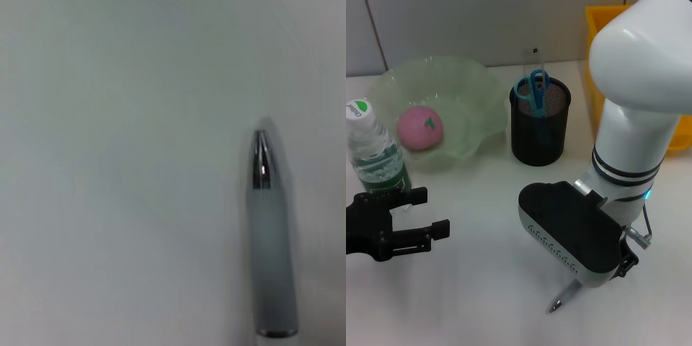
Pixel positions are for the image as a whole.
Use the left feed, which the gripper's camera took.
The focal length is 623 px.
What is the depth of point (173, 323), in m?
0.179
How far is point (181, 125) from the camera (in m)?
0.182
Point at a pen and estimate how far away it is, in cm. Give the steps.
Pixel: (271, 247)
Edges: (248, 235), (289, 232)
Span in pixels = √((289 − 248)² + (235 − 232)²) = 41 px
Real span ≈ 1.1 cm
Distance = focal length × real span / span in pixels = 623 × 1.1 / 41 = 16.7 cm
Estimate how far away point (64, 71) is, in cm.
18.3
